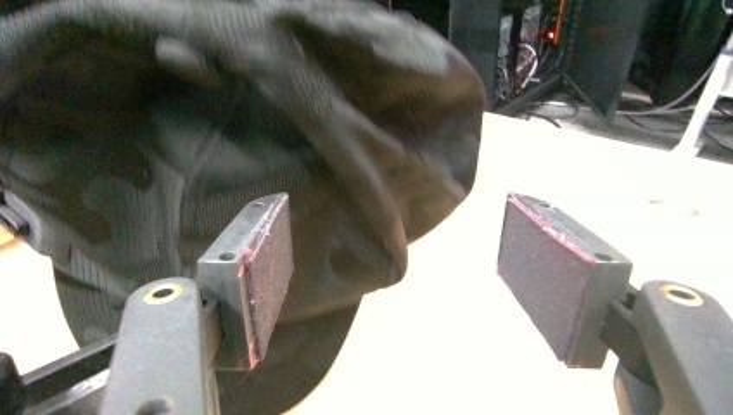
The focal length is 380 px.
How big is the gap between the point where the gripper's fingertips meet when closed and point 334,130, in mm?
62

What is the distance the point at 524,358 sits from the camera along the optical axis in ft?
0.837

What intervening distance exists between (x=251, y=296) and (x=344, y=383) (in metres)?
0.216

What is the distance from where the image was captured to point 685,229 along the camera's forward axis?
12.76 inches

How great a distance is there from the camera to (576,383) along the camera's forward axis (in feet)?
0.780

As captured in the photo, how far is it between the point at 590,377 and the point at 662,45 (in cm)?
185.2

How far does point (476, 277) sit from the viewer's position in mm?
316

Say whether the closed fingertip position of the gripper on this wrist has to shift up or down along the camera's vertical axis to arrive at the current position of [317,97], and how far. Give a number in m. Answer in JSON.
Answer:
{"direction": "up", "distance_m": 0.050}

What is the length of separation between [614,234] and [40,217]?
40.4cm

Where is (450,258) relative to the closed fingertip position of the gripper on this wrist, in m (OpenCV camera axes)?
(0.067, 0.039, 0.223)

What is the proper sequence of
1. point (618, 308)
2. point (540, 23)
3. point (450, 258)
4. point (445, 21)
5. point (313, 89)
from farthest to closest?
point (540, 23)
point (445, 21)
point (450, 258)
point (313, 89)
point (618, 308)

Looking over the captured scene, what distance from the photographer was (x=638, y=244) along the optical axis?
12.48 inches

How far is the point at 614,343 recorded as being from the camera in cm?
6.6

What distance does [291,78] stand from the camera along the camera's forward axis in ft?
0.475

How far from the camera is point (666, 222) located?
1.092 ft

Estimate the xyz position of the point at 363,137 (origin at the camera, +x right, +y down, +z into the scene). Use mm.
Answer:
(-1, -31, 165)

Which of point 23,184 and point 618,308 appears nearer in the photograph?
point 618,308

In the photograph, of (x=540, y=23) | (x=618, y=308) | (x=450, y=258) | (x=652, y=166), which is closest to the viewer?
(x=618, y=308)

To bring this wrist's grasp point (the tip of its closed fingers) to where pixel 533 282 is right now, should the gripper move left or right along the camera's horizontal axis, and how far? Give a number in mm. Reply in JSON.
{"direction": "right", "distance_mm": 29}

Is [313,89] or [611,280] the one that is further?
[313,89]

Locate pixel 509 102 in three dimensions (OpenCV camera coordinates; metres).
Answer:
(0.628, -0.458, 1.645)

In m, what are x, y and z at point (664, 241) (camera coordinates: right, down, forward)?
(0.253, 0.029, 0.315)

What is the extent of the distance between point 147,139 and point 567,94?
2.049 m

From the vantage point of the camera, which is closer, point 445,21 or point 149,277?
point 149,277

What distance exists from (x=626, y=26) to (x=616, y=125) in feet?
1.559

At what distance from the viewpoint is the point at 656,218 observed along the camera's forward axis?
33.8 centimetres

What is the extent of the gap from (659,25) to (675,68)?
19.0 cm
